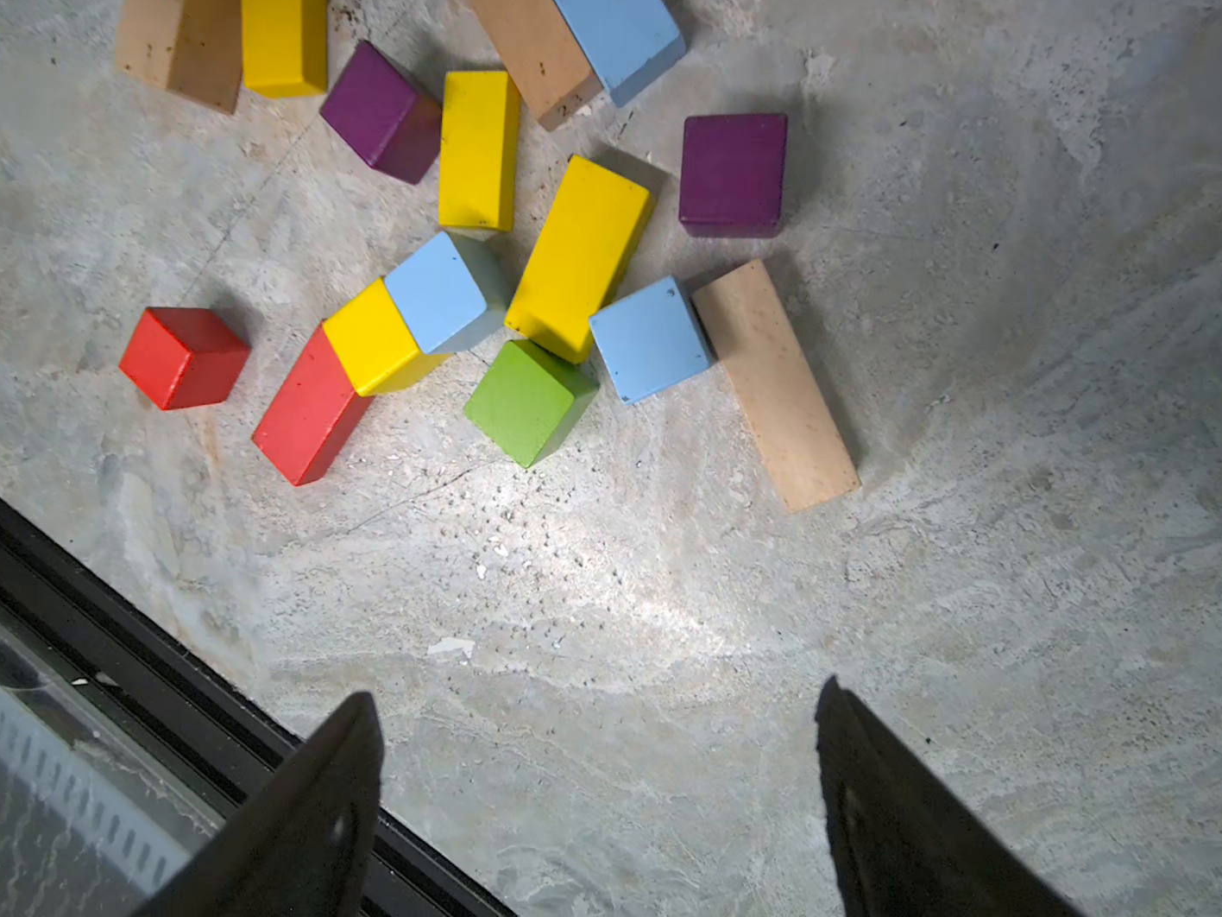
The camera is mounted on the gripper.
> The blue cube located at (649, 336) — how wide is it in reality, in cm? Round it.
Looks like 3 cm.
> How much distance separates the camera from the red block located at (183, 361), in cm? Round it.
It's roughly 23 cm from the lens.
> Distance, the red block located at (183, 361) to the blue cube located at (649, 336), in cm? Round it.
My estimate is 19 cm.
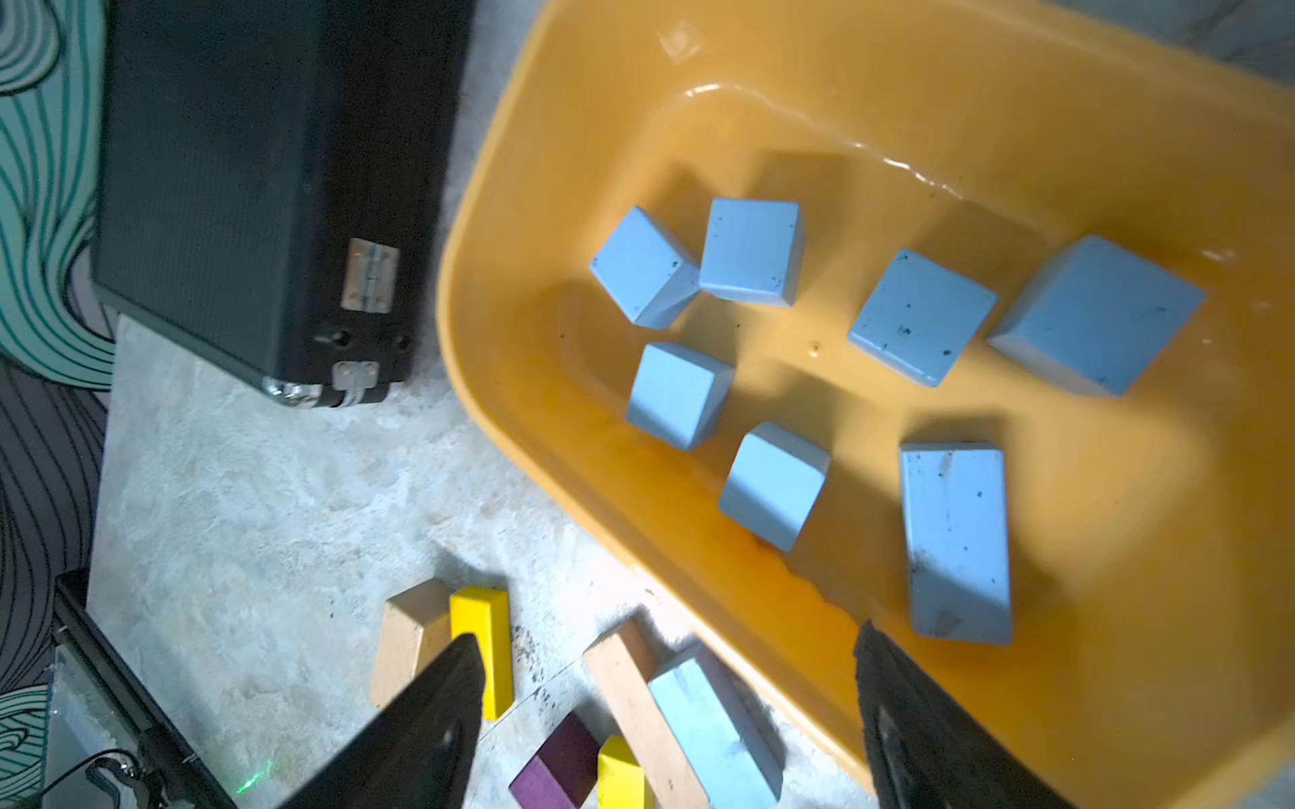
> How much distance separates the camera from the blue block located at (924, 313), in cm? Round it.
It's roughly 14 cm from the lens.
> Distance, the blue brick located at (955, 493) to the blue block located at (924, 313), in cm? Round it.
My estimate is 6 cm.
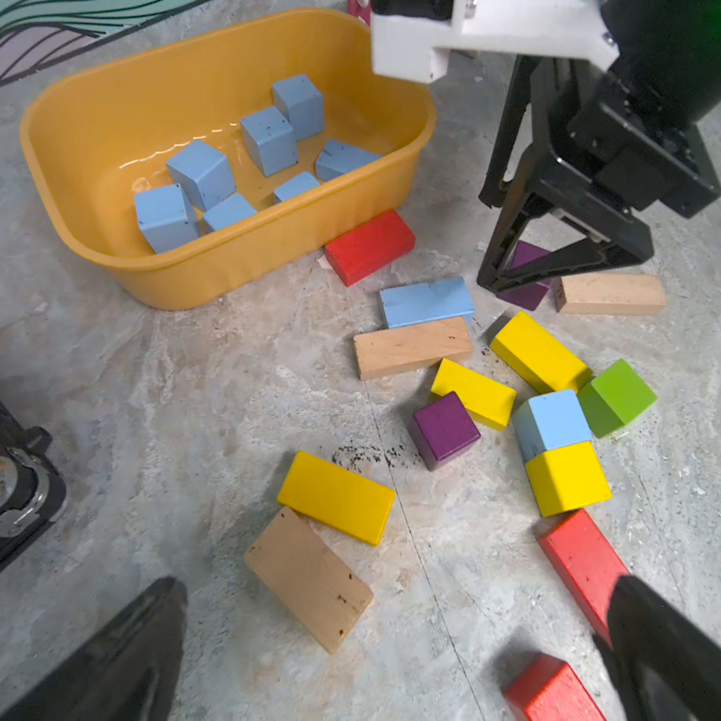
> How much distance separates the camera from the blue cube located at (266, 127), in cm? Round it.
It's roughly 32 cm from the lens.
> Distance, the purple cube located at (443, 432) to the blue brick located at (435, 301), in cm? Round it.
My estimate is 9 cm.
